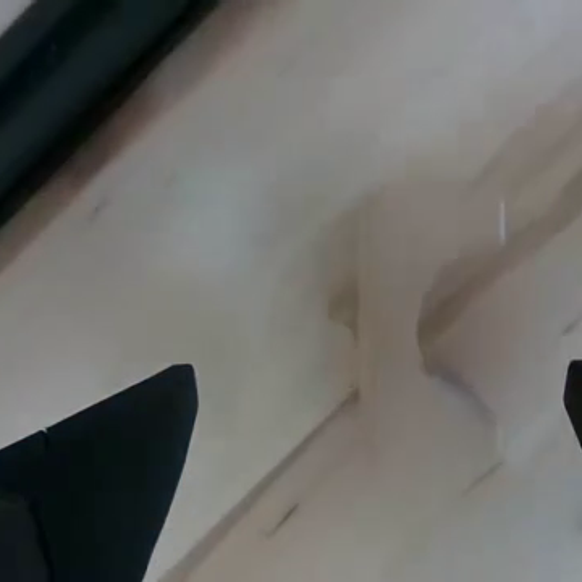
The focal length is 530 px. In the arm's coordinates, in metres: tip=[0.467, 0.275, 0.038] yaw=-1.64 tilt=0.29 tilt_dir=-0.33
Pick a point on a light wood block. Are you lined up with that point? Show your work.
Light wood block: at (388, 330)
Where the gripper would land: (362, 358)
Gap right in the picture: about 0.007 m
Gap up in the picture: about 0.008 m
Picture right, in the arm's axes = (cos(yaw), sin(yaw)) = (cos(-1.64), sin(-1.64)) = (-0.069, -0.998)
Picture up, in the arm's axes = (-sin(yaw), cos(yaw)) = (0.998, -0.069)
Move = gap right * picture right + gap up * picture up = 0.007 * (-0.069, -0.998) + 0.008 * (0.998, -0.069) = (0.008, -0.008) m
Target = tip + move = (0.467, 0.275) + (0.008, -0.008) = (0.475, 0.267) m
Distance to move = sqrt(0.008^2 + (-0.008)^2) = 0.011 m
Lined up (within 0.02 m)? 0.011 < 0.02, so yes
